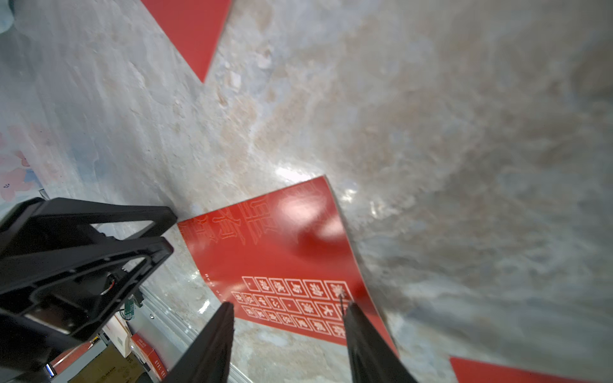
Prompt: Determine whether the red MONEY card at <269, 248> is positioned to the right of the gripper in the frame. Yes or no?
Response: No.

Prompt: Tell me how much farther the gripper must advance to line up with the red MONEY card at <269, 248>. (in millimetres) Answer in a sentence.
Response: Looking down the gripper's axis, the fingertips are behind the red MONEY card at <269, 248> by 32 mm.

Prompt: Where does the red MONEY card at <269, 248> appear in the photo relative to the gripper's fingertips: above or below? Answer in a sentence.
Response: The red MONEY card at <269, 248> appears above the gripper's fingertips in the photo.

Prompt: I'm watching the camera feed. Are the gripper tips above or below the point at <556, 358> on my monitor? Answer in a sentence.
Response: In the image, the gripper tips are above the point at <556, 358>.

